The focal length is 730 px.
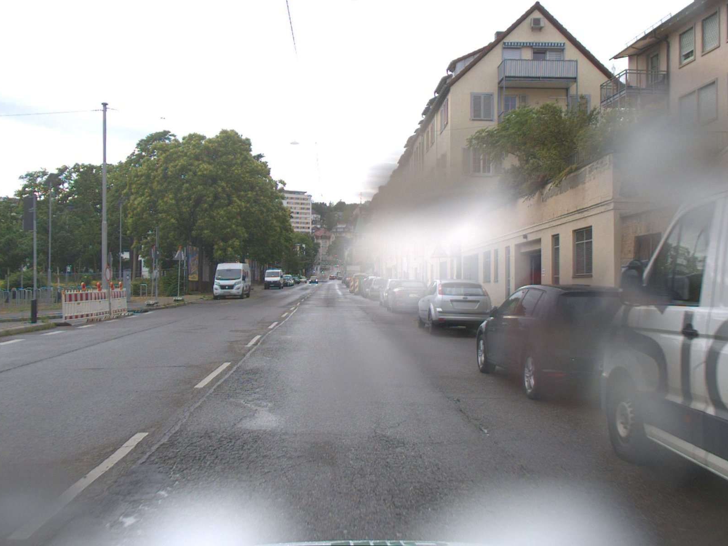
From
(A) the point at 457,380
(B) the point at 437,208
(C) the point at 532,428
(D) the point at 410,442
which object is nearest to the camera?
(D) the point at 410,442

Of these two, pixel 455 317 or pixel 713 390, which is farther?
pixel 455 317

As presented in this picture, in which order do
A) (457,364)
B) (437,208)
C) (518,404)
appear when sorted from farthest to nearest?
(437,208) → (457,364) → (518,404)

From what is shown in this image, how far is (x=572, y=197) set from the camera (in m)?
22.8

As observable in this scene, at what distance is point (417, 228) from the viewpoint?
205ft

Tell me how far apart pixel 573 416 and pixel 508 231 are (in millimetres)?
23048

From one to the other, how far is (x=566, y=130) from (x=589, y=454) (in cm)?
1799

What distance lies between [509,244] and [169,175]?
31770 millimetres

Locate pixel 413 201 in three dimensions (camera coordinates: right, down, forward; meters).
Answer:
(4.58, -6.31, 68.19)

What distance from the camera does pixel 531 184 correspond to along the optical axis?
26.8 m

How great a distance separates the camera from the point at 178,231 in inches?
2509

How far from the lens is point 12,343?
16.9m

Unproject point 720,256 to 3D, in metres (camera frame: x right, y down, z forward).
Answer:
(2.45, -0.11, 5.11)

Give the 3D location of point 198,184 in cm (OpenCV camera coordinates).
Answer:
(-1234, -629, 5437)

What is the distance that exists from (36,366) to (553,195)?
17714mm

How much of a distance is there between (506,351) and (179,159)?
160 feet

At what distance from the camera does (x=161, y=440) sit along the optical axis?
6.85 metres

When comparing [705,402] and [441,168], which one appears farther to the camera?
[441,168]

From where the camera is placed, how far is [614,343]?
6.85m

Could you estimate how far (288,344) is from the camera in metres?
16.3

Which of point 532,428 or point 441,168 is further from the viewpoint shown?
point 441,168

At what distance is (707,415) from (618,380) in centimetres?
173

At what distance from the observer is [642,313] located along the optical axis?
20.6ft
